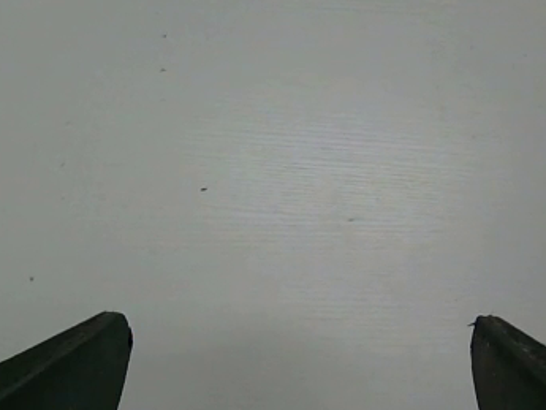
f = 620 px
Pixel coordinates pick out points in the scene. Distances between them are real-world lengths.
Going straight from the spot at [155, 67] to the spot at [337, 350] covers 249 millimeters.
Going straight from the spot at [366, 190] to the spot at [527, 119] covers 140 millimeters.
Going straight from the spot at [497, 189] to the spot at [227, 200] covers 204 millimeters.
